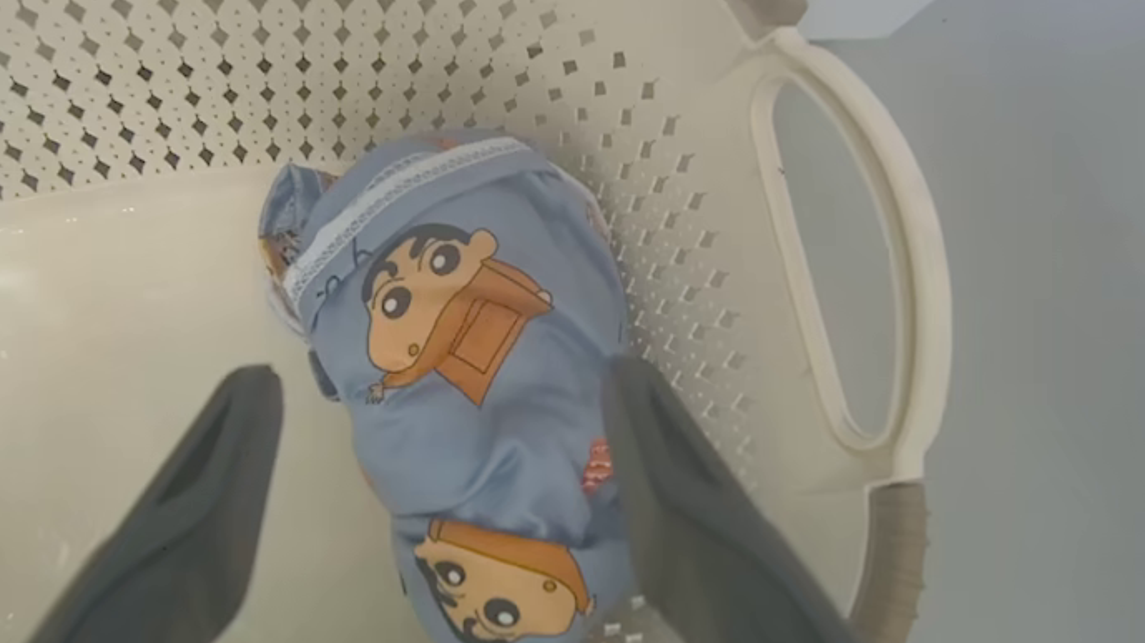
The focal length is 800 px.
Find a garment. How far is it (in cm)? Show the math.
Location: (466, 407)
Opposite edges: (386, 144), (599, 616)
Apparent span = √((599 − 386)² + (616 − 144)²) = 518 px
Physical span ≈ 13.7 cm
Depth = focal length × physical span ÷ apparent span = 800 × 13.7 ÷ 518 = 21.2 cm
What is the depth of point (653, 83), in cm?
23.6
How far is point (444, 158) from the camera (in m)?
0.224
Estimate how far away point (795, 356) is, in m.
0.201
